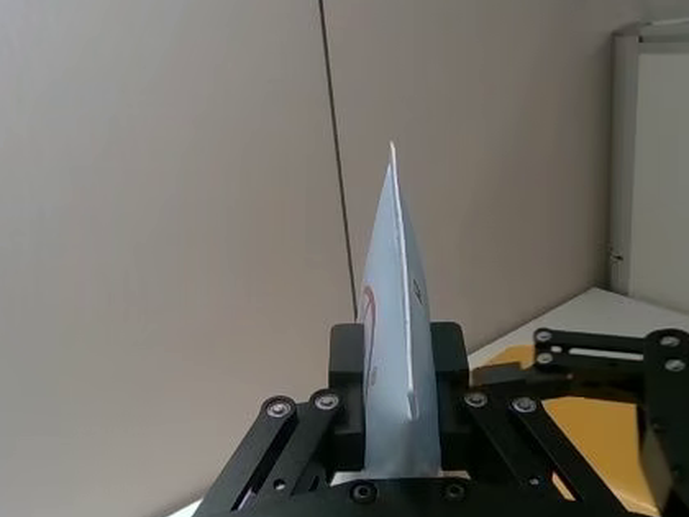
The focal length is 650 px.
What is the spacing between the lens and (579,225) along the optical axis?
82.0 cm

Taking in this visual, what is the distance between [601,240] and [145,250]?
62.2 centimetres

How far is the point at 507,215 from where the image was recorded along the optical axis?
0.726 meters

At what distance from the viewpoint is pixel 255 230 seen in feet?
1.778

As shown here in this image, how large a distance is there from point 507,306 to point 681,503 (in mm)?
623

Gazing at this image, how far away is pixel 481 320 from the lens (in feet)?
2.475

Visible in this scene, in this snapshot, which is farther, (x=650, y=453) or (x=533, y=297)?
(x=533, y=297)

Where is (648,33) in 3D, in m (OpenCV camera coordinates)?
(0.346, -0.256, 0.719)

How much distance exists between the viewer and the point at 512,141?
2.291 ft

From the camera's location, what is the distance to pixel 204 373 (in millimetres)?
559

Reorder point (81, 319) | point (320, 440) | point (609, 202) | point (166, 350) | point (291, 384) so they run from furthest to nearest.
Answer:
point (609, 202)
point (291, 384)
point (166, 350)
point (81, 319)
point (320, 440)

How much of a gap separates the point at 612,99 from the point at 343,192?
41.0cm

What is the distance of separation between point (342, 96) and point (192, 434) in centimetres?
32.2

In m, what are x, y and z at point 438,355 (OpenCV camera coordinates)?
(0.024, 0.024, 0.162)

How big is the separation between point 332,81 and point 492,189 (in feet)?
0.799

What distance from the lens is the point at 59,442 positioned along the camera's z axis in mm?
505

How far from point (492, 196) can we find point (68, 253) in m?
0.433

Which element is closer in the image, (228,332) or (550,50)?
(228,332)

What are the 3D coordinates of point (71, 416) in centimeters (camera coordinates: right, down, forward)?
(-21.1, 12.2, 50.4)

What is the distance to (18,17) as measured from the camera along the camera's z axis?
39.3cm

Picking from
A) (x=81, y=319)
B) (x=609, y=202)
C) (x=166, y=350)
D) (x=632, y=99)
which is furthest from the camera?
(x=609, y=202)

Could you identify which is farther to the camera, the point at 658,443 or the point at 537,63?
the point at 537,63

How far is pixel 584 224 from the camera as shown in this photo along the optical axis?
82.7cm
